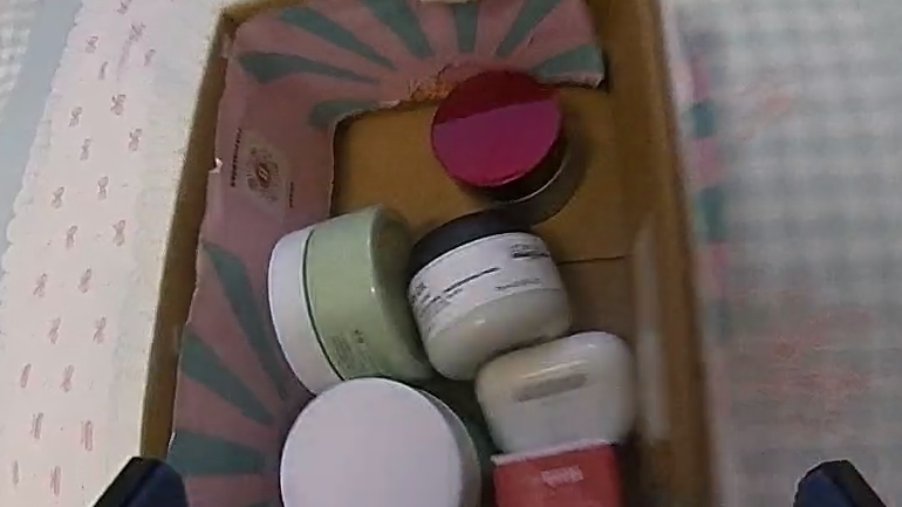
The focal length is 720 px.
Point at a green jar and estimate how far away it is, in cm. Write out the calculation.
Pixel: (346, 295)
Endpoints: (331, 219), (355, 379)
Span in pixels = √((355 - 331)² + (379 - 219)²) = 162 px
Physical span ≈ 5.7 cm
Depth = focal length · physical span / span in pixels = 720 · 5.7 / 162 = 25.3 cm
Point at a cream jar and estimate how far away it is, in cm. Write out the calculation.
Pixel: (486, 301)
Endpoints: (414, 320), (551, 256)
Span in pixels = √((551 - 414)² + (320 - 256)²) = 151 px
Physical span ≈ 5.2 cm
Depth = focal length · physical span / span in pixels = 720 · 5.2 / 151 = 24.8 cm
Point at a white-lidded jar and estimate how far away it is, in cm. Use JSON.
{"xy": [375, 477], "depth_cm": 22.8}
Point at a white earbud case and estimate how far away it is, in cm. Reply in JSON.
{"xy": [562, 389], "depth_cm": 24.3}
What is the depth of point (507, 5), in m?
0.25
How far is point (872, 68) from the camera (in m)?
0.26
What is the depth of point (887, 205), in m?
0.25
